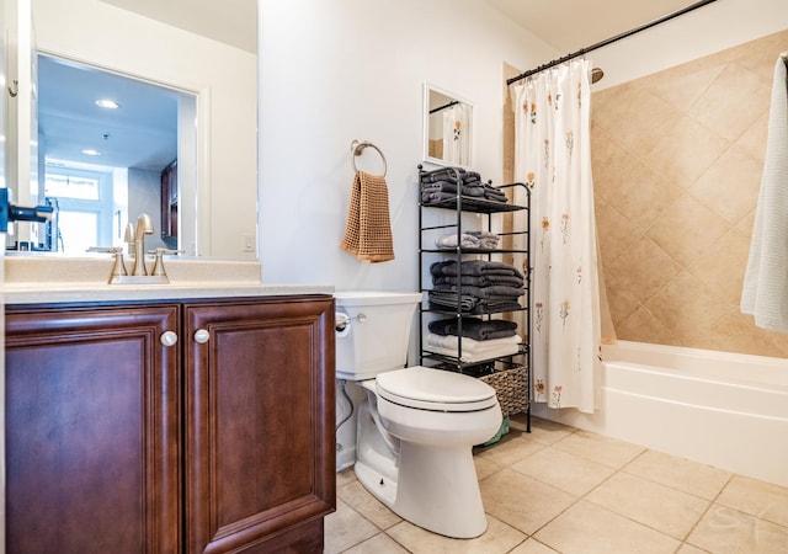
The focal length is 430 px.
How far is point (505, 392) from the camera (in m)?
2.242
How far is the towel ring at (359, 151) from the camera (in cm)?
199.3
